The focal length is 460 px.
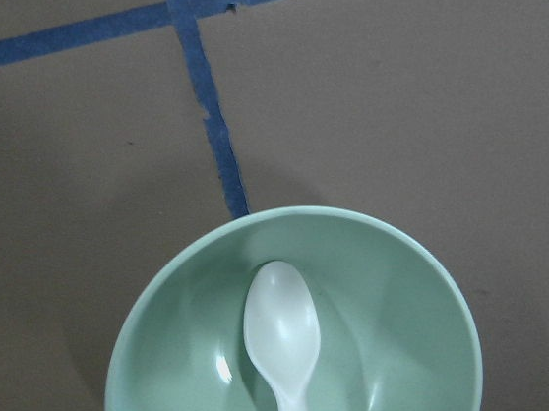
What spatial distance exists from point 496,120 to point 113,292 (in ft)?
0.647

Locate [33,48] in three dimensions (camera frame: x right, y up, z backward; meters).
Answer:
(-0.100, 0.065, -0.194)

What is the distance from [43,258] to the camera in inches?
7.87

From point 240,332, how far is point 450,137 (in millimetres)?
135

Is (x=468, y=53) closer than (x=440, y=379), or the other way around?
(x=440, y=379)

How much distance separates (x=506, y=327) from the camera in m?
0.229

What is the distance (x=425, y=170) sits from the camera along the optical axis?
218 millimetres

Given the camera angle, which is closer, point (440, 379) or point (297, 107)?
point (440, 379)

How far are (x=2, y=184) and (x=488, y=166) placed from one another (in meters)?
0.221

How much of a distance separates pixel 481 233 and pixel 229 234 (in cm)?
13.2

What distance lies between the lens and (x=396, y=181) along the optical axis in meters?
0.217

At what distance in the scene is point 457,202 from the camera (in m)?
0.221

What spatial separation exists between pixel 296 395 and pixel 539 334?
0.138 m

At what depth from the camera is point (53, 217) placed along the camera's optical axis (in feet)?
0.654

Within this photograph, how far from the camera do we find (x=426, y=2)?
8.36 inches

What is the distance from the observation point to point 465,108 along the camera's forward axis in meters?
0.218

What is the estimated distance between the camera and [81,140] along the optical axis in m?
0.198

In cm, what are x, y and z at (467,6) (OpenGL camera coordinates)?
(9.2, 9.5, -21.5)

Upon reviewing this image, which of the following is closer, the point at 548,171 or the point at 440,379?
the point at 440,379

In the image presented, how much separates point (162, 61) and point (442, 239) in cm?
15.4

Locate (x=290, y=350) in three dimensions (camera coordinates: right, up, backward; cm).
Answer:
(0.7, -6.0, -18.8)
